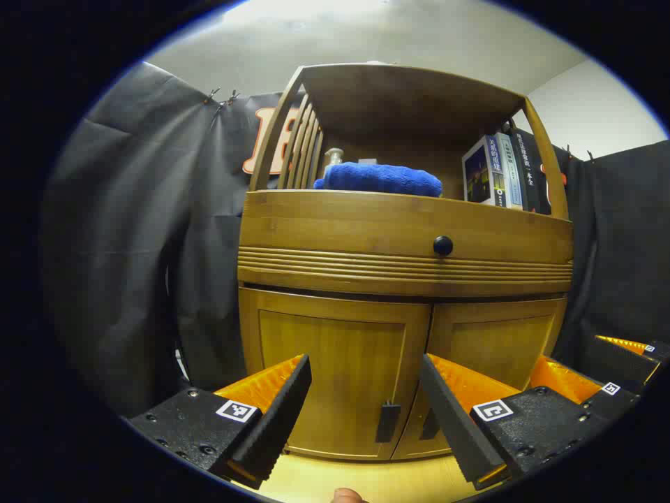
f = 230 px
Q: Depth-wise, the spot at pixel (209, 162) or the folded blue towel at (381, 179): which comes first? Tell me briefly.
A: The folded blue towel at (381, 179) is the nearer one.
Q: Along the viewing direction, how far away is the spot at pixel (222, 323)? Tell me briefly.
A: 25.2 inches or so.
Q: Tell me how much more distant the spot at pixel (234, 234) is than the round black knob at (442, 245). Tell me briefly.
A: Just about 16.4 inches.
Q: How far back from the lens is the spot at pixel (390, 292)? Tell me briefly.
A: Roughly 10.1 inches from the viewpoint.
Q: What is the distance between the folded blue towel at (381, 179) and the round black knob at (442, 245), measured point to point? Tell me briefly.
A: I get 5.3 inches.
Q: Has the spot at pixel (247, 163) got more than 50 inches of space between it and the camera?
A: No.
